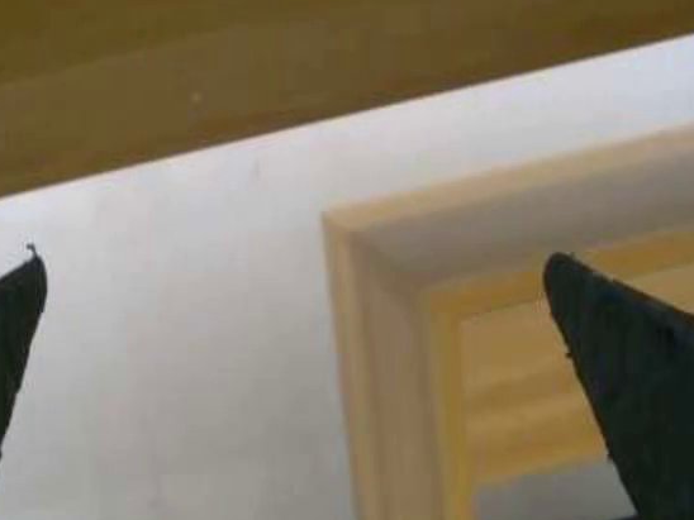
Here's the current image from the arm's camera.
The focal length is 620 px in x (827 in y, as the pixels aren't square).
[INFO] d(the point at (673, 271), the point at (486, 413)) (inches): 5
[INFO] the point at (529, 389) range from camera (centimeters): 40
